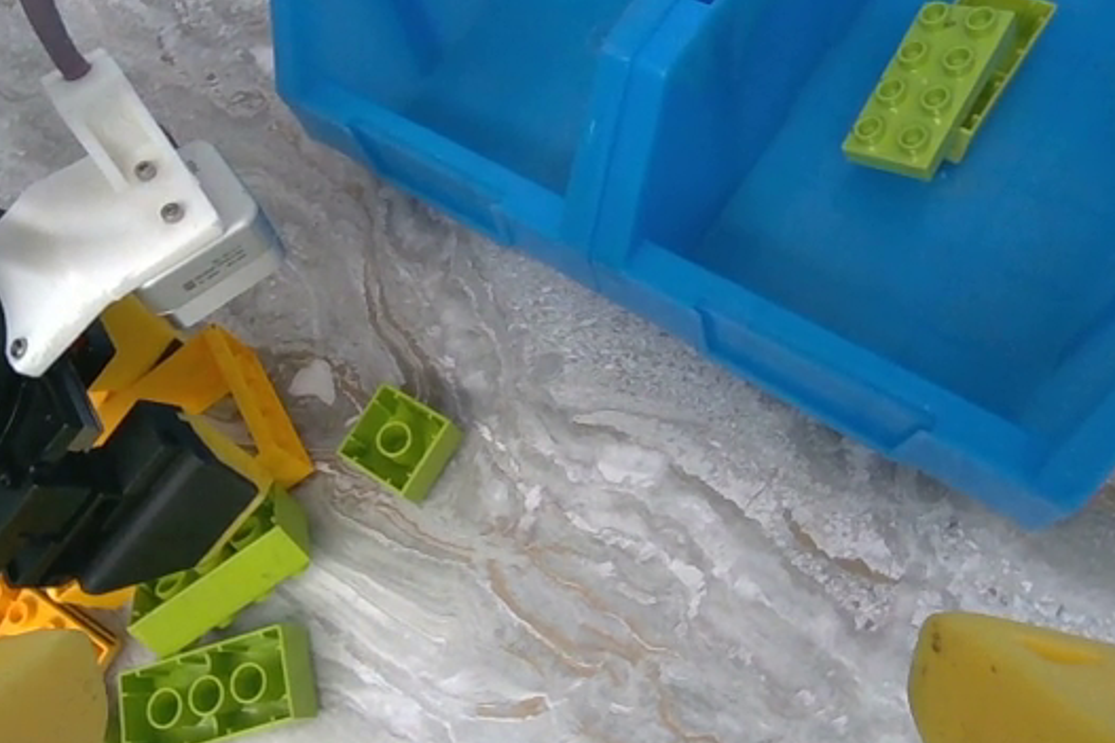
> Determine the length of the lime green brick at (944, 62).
I'd guess 6.6 cm.
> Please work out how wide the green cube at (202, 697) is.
Maybe 3.2 cm.
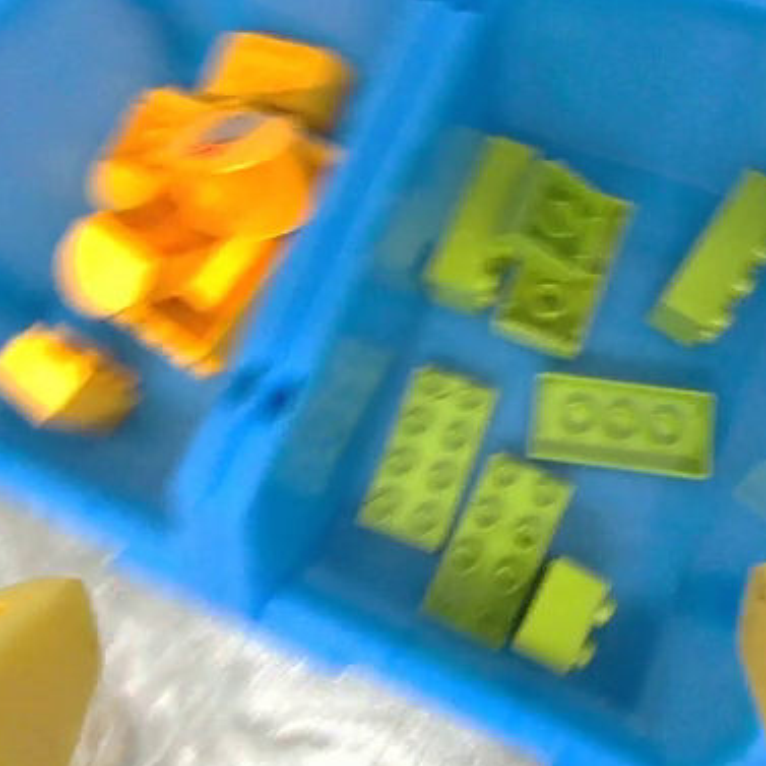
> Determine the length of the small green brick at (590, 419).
I'd guess 6.4 cm.
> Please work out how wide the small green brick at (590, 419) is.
Maybe 3.2 cm.
